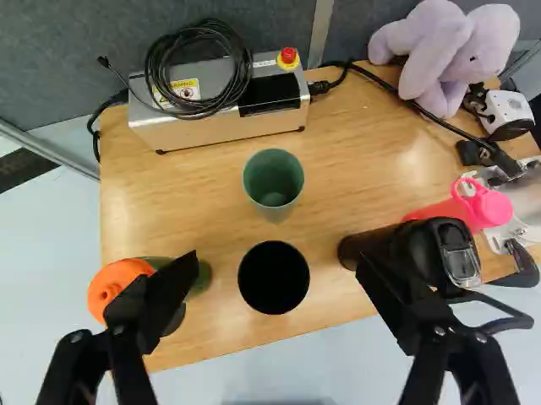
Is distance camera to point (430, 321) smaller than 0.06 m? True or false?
false

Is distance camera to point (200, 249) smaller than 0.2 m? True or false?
false

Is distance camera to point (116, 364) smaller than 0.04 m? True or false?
false

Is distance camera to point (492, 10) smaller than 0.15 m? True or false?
false

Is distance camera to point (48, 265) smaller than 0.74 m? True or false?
false

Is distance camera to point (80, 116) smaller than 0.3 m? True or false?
false

